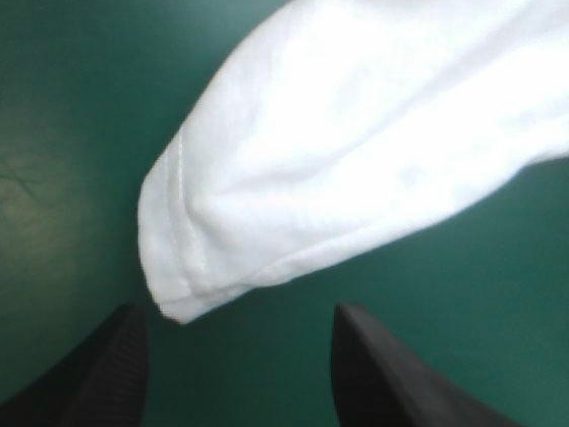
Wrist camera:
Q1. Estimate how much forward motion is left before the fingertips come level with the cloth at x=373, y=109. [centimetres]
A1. 3.9

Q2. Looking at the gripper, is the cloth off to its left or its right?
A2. right

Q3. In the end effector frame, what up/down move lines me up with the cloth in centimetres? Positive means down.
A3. -4.8

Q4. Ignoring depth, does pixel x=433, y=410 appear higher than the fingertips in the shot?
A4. no

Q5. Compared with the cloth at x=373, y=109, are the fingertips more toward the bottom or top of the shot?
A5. bottom

